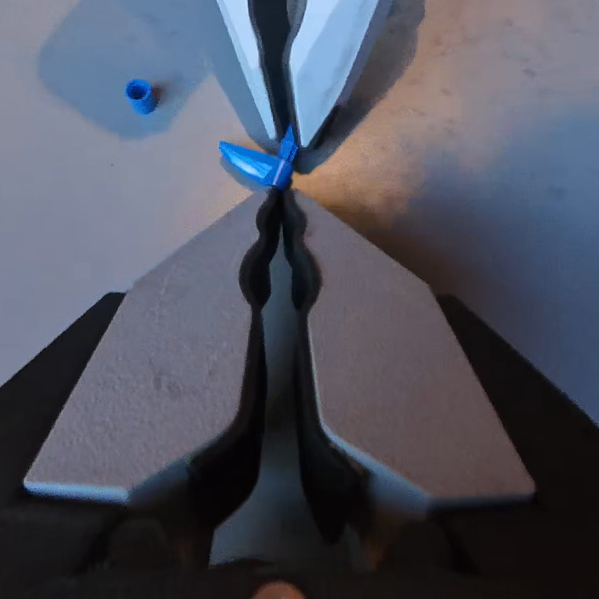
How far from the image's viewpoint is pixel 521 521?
0.066 m

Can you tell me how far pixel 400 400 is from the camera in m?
0.078

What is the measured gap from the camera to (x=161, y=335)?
8.7 centimetres

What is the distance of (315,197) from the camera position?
0.154 meters

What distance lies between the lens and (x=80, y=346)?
85 millimetres

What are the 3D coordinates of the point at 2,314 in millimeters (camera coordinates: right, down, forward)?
(-82, 3, 147)

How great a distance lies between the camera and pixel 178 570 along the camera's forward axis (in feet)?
0.191

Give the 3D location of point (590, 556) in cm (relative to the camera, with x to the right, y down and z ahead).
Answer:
(3.2, 2.7, 6.3)

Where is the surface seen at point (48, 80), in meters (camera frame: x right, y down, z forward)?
(-0.077, -0.068, 0.156)

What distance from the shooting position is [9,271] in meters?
0.148

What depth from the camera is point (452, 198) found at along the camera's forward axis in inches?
6.14

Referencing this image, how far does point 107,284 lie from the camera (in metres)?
0.149
